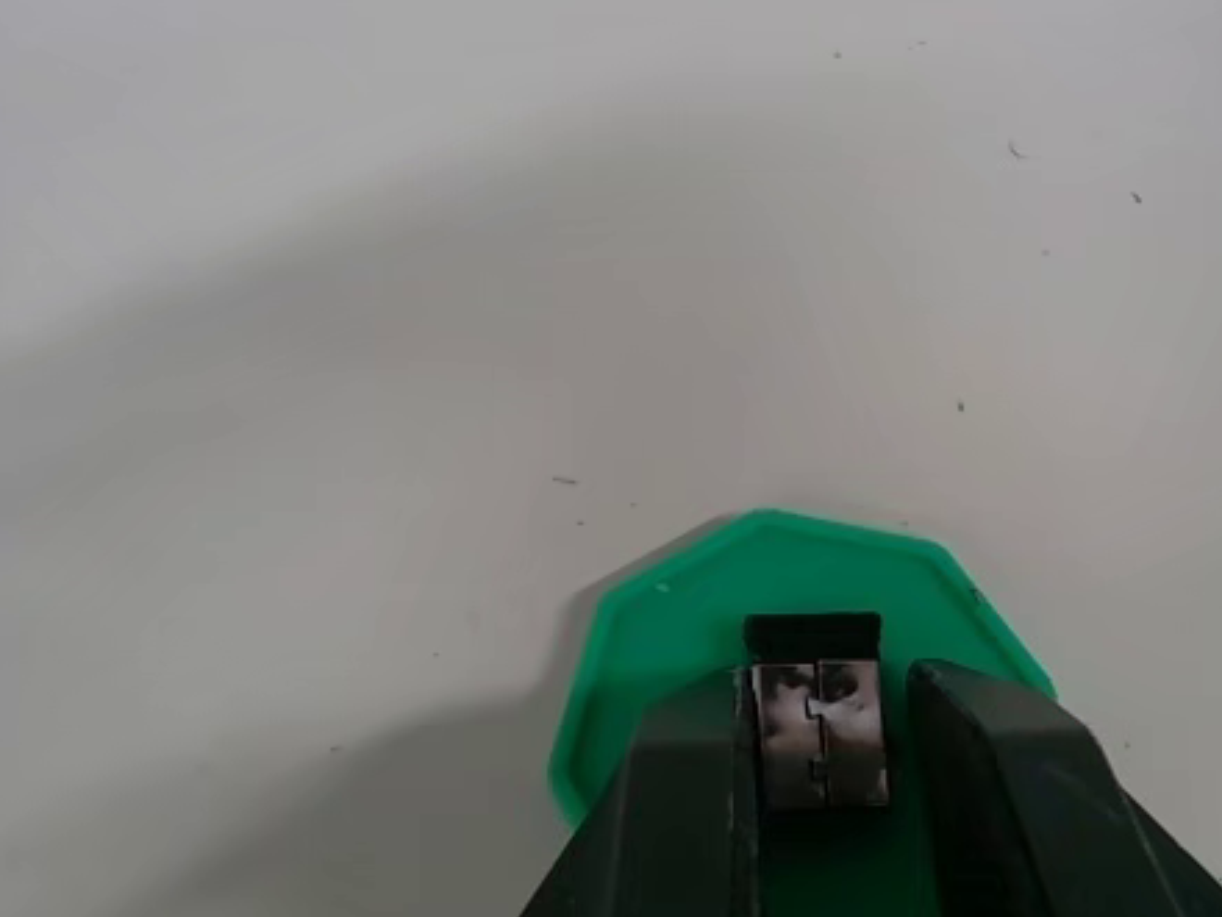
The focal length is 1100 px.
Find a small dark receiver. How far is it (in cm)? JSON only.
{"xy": [812, 679], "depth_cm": 10.1}
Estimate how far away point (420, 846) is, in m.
0.100
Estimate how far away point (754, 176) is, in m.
0.136
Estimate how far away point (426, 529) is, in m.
0.114
